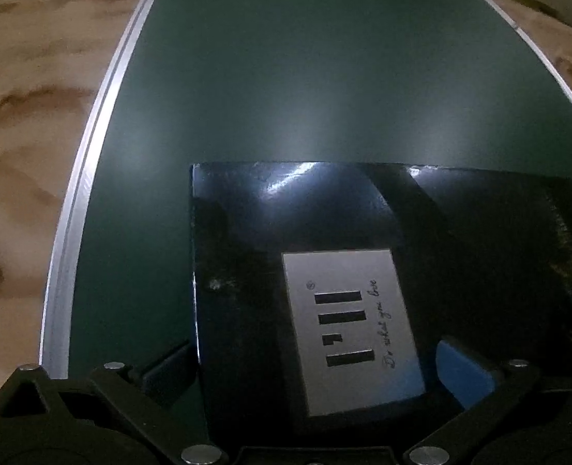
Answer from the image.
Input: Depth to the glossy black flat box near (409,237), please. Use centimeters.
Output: 15.9cm
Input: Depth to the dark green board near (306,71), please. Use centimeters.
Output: 31.2cm
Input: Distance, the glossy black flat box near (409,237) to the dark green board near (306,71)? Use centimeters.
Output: 21.1cm
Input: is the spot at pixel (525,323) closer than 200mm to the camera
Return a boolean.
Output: true
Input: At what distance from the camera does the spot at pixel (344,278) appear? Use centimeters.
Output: 14.4cm
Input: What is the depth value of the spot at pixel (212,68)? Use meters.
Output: 0.300m
